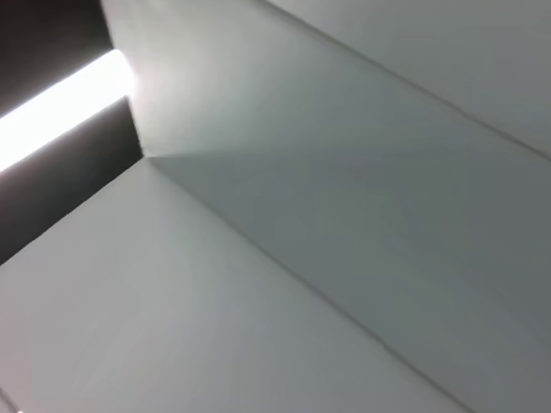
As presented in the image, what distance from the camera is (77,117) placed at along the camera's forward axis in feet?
9.548

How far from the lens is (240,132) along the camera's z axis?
0.868m

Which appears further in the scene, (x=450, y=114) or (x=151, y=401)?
(x=151, y=401)

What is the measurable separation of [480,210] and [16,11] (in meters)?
2.414

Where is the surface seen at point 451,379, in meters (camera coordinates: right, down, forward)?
(0.196, 0.192, 0.820)

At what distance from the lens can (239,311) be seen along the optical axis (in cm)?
96.7

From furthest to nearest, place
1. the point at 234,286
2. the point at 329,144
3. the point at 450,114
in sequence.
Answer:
the point at 234,286, the point at 329,144, the point at 450,114

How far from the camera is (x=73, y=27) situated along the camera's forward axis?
9.719 feet

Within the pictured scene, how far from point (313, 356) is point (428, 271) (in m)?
0.238

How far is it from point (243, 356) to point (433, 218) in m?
0.356

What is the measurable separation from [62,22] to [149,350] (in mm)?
2224

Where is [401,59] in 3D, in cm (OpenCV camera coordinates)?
(9.8, -11.4, 57.9)

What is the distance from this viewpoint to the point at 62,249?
107.7 cm

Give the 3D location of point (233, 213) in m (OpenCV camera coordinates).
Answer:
(-0.057, 0.010, 1.025)

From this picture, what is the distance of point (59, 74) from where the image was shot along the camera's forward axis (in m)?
3.053

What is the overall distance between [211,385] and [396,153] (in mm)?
405

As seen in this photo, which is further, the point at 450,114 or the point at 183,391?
the point at 183,391

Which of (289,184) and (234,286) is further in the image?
(234,286)

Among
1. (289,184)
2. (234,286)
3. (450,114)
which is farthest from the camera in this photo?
(234,286)

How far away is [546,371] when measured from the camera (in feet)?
2.212

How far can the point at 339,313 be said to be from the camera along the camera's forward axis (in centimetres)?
93.9

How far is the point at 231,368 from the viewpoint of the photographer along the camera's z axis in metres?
0.916

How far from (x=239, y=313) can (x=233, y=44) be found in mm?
363
